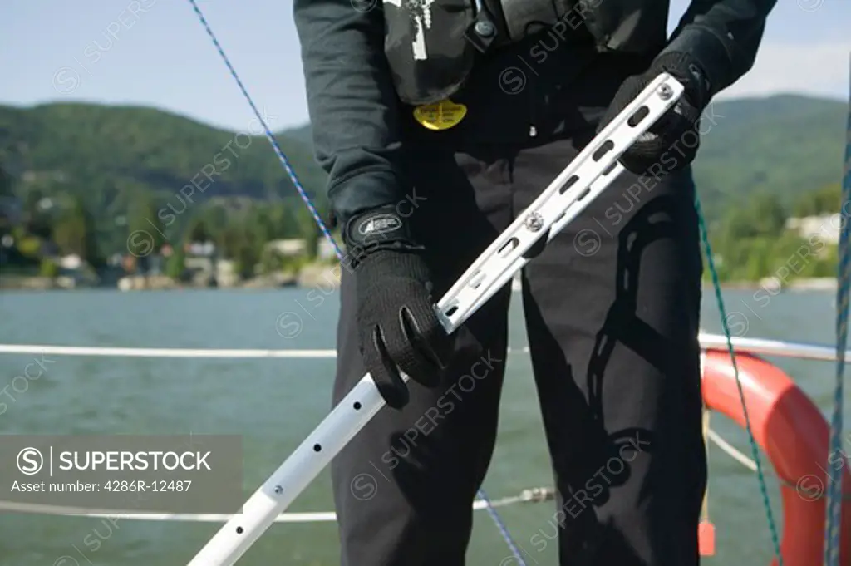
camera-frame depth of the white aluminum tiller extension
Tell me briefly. Close to 1.47 m.
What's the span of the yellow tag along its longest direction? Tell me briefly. Looks like 0.06 m.
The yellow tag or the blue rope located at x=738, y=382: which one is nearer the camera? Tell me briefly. The yellow tag is closer.
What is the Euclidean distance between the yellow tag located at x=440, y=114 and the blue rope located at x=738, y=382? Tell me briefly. ~0.56 m
